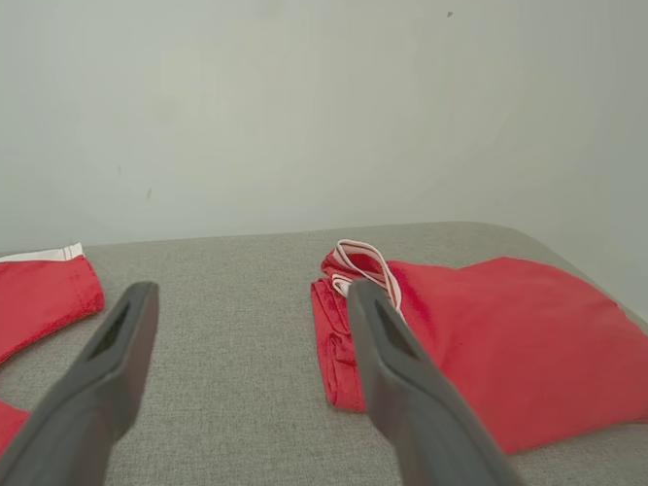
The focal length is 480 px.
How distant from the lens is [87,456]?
0.223 feet

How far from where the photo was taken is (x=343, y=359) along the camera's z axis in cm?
29.1

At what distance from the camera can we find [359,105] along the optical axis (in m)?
0.59

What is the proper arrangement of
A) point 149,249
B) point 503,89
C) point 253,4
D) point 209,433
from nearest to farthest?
1. point 209,433
2. point 149,249
3. point 253,4
4. point 503,89

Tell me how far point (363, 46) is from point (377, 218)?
0.726 feet

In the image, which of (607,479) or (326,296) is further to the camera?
(326,296)

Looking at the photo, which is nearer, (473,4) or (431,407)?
(431,407)

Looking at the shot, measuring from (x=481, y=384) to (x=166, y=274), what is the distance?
0.26m

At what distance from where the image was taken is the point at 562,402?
275 mm

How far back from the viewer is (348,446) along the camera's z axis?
254 mm

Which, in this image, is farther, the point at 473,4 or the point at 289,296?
the point at 473,4

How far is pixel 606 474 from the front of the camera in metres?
0.26

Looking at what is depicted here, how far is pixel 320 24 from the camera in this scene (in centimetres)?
54.3

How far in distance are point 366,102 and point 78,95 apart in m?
0.34

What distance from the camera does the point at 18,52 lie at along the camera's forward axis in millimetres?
494

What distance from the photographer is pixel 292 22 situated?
1.762 ft

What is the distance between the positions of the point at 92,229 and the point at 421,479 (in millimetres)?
620

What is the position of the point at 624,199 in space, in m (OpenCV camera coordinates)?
(0.422, -0.061, 0.721)

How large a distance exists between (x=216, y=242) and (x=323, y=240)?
0.10 meters

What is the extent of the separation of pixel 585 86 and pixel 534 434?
1.712 ft

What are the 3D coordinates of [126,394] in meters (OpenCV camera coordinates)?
(-0.035, 0.027, 0.080)

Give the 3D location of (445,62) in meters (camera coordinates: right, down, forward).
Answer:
(0.143, -0.215, 0.588)

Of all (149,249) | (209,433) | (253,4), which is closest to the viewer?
(209,433)
